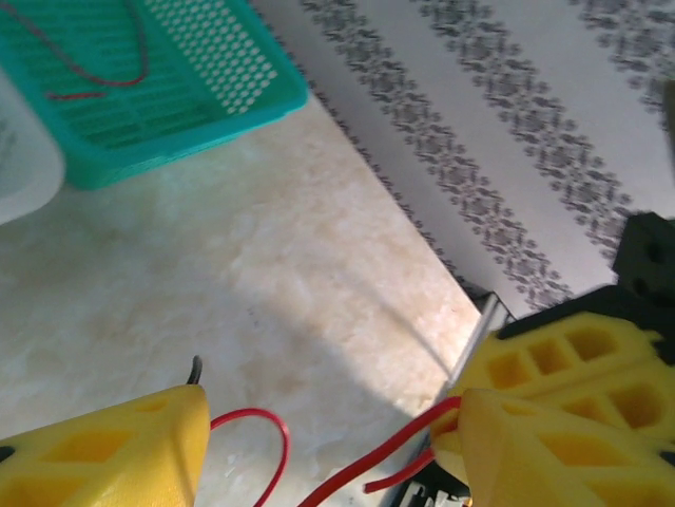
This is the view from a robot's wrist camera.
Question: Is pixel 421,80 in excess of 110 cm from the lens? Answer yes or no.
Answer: No.

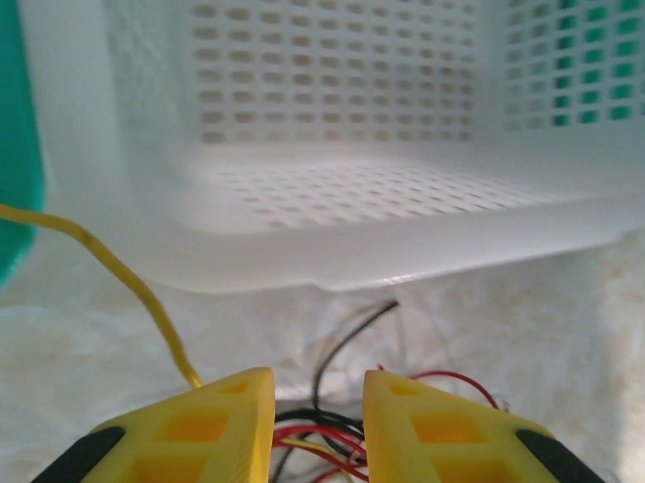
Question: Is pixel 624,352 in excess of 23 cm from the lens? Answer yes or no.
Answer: Yes.

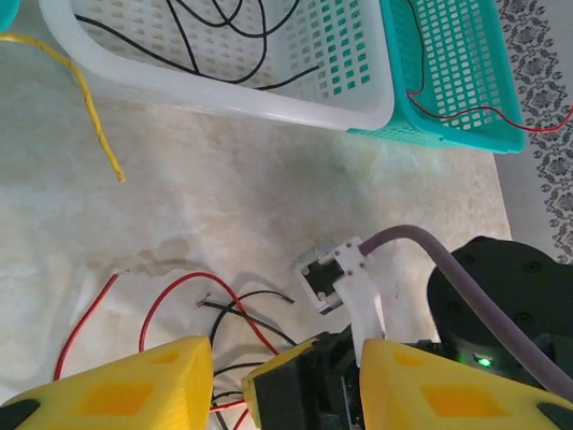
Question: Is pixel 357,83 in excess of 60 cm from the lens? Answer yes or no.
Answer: No.

